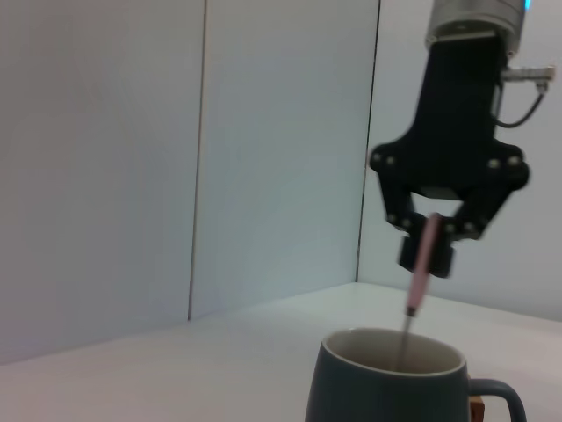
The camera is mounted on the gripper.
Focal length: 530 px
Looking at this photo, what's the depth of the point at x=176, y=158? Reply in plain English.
From the lens, the point at x=176, y=158 is about 605 mm away.
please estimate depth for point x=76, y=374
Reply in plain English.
From the viewpoint of this photo, point x=76, y=374 is 473 mm away.
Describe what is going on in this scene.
A black robotic gripper hangs over a dark mug on a white surface, with a thin pinkish item held so that its tip reaches into the mug. Plain pale panels stand behind the surface.
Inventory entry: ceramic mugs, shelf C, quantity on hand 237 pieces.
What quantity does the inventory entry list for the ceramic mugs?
237 pieces
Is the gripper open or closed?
It looks closed around a thin pinkish item.
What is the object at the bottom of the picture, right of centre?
A dark grey mug
